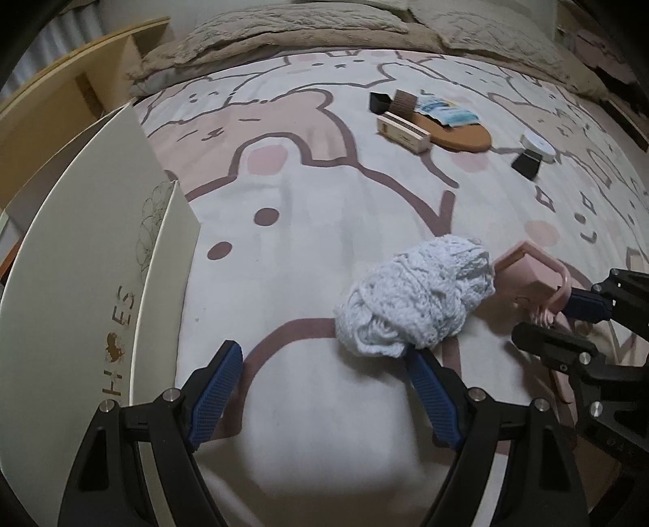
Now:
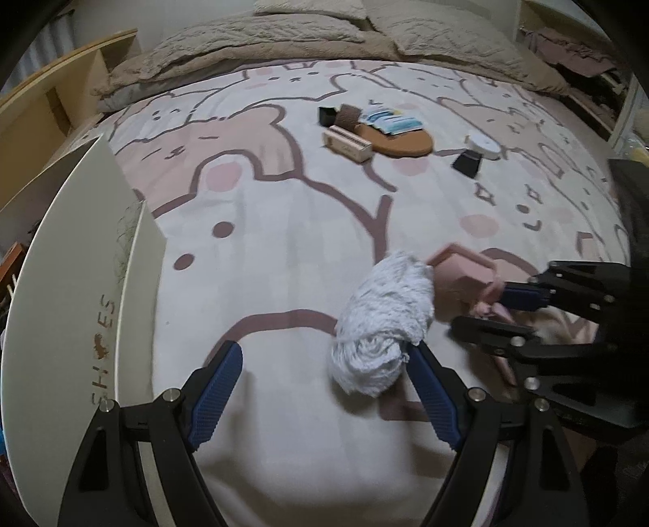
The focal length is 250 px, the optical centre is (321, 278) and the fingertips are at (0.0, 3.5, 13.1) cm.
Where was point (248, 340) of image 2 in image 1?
[293, 347]
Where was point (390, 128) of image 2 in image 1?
[447, 119]
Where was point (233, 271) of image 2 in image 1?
[277, 265]
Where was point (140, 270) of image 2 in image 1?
[169, 258]
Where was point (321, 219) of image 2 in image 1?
[379, 212]
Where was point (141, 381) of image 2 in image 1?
[163, 384]
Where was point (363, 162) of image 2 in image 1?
[420, 153]
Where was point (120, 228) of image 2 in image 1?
[146, 210]
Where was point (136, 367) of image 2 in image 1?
[157, 370]
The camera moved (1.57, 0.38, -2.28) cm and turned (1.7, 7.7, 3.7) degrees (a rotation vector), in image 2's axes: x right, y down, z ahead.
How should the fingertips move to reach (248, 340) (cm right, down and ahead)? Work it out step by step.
Same point in image 1: (293, 347)
Lens distortion: too large to triangulate
Depth by eye: about 14.8 cm
Right of the camera: about -4.6 cm
Down from the camera: about 3.9 cm
From the fingertips = (right, down, depth) - fingertips = (-4.6, 3.9, 14.8) - (0.0, 3.5, 13.1) = (-4.6, 0.4, 1.7) cm
Would the fingertips close on that exact spot? no
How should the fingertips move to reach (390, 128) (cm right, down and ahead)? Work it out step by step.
Same point in image 1: (447, 119)
Lens distortion: too large to triangulate
Depth by eye: about 25.5 cm
Right of the camera: about 8.3 cm
Down from the camera: about -18.2 cm
From the fingertips = (right, down, depth) - fingertips = (8.3, -18.2, 25.5) - (0.0, 3.5, 13.1) = (8.3, -21.7, 12.4) cm
Would the fingertips close on that exact spot? no
